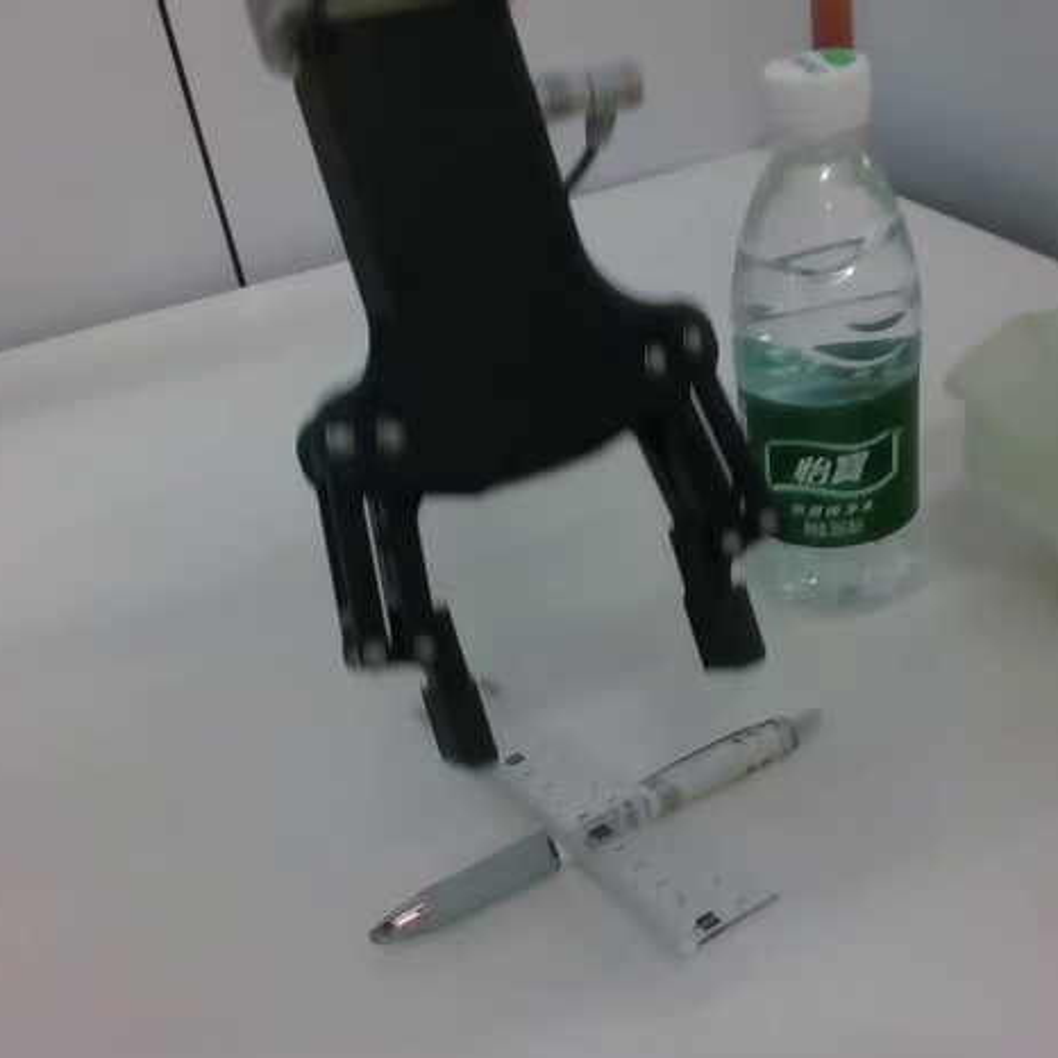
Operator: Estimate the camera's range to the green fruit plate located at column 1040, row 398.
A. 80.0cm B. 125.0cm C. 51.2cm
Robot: C
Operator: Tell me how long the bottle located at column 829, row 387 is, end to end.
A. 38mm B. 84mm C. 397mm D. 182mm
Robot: D
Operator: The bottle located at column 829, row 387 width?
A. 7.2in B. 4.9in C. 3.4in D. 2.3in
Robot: D
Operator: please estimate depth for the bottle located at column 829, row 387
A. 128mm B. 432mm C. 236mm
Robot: B
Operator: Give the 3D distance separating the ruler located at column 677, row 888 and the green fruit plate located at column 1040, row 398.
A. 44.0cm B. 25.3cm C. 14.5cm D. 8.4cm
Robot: B
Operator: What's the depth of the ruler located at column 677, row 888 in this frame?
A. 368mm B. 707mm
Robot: A
